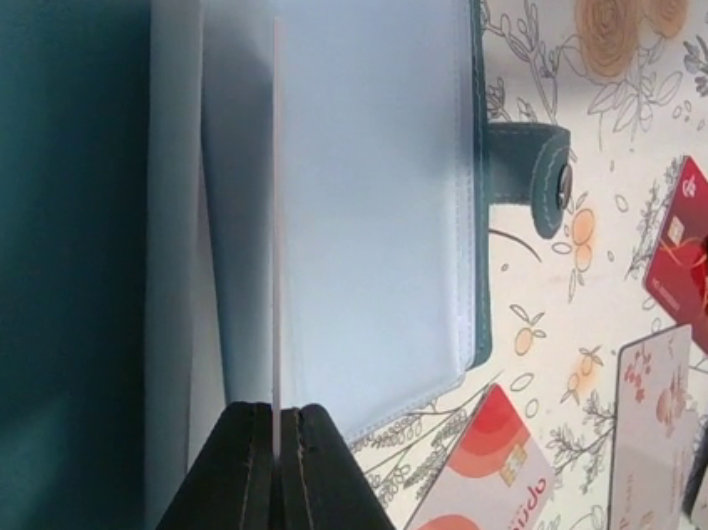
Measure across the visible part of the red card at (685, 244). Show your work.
Real size ≈ 6.3 cm
Opposite edges: (681, 324), (691, 159)
Apparent size = √((691 - 681)² + (324 - 159)²) = 165 px
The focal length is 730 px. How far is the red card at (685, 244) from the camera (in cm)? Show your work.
Depth = focal length · real size / apparent size = 730 · 6.3 / 165 = 27.9 cm
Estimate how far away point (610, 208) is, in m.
0.233
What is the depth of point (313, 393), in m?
0.144
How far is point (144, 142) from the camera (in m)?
0.123
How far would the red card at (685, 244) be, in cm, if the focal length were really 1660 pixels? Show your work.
Depth = focal length · real size / apparent size = 1660 · 6.3 / 165 = 63.4 cm
